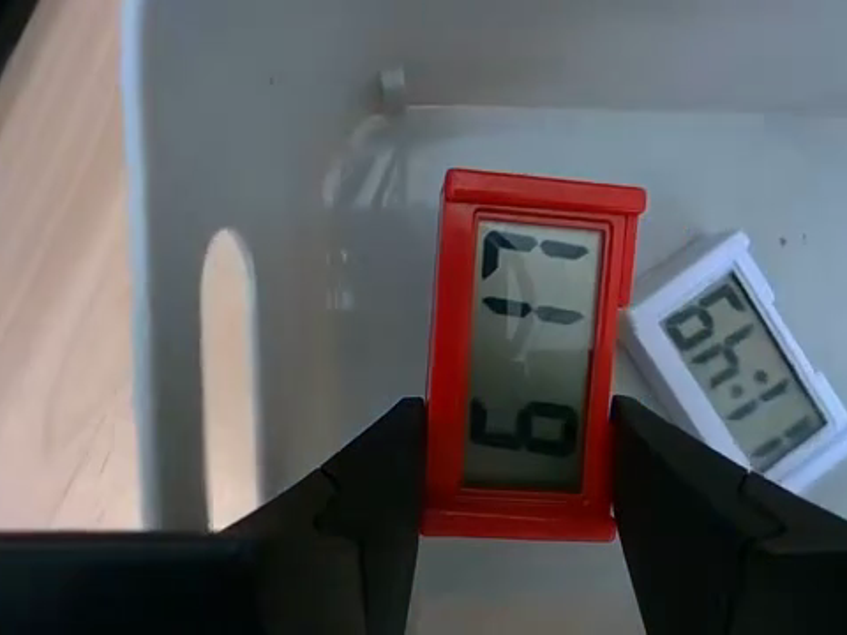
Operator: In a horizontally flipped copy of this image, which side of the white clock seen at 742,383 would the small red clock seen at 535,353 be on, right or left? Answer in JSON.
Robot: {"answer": "right"}
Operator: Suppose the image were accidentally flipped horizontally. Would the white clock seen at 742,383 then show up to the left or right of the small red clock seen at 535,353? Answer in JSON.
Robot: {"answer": "left"}
